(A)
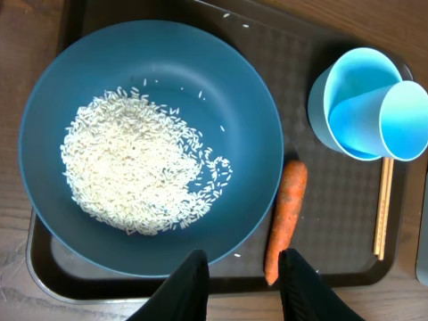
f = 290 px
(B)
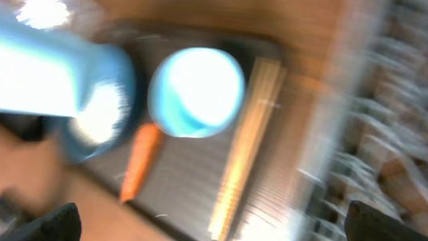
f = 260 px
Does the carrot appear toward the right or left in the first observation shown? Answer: Right.
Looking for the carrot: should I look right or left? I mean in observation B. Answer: Left.
